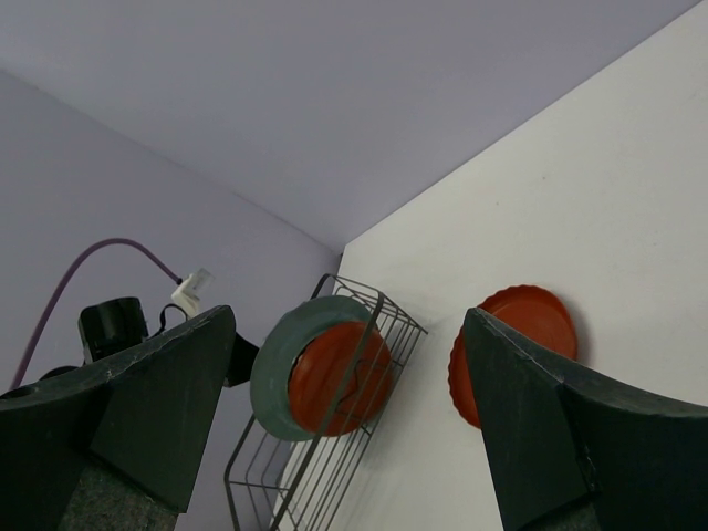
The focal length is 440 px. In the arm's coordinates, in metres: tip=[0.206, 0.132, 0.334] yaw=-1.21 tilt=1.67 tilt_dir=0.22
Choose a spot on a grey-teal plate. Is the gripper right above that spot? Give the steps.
Grey-teal plate: pixel (268, 382)
Spot straight below the gripper: right of the picture
Offset right in the picture: about -0.368 m
Offset up in the picture: about 0.226 m
Picture right, in the arm's axes = (cos(yaw), sin(yaw)) = (cos(-1.21), sin(-1.21)) = (0.353, -0.936)
Picture up, in the arm's axes = (-sin(yaw), cos(yaw)) = (0.936, 0.353)
Move = offset right * picture right + offset up * picture up = -0.368 * (0.353, -0.936) + 0.226 * (0.936, 0.353) = (0.082, 0.424) m
New position = tip + move = (0.206, 0.132) + (0.082, 0.424) = (0.288, 0.556) m
Length of the move = sqrt(0.082^2 + 0.424^2) = 0.432 m
Lined up (within 0.02 m)? 0.432 >= 0.02, so no
